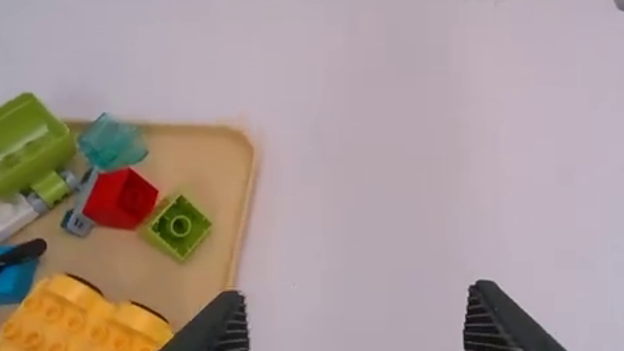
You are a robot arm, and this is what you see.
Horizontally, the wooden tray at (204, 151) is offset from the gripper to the left.
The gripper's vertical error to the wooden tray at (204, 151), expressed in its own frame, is 12 cm down.
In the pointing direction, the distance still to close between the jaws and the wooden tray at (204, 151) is 28 cm.
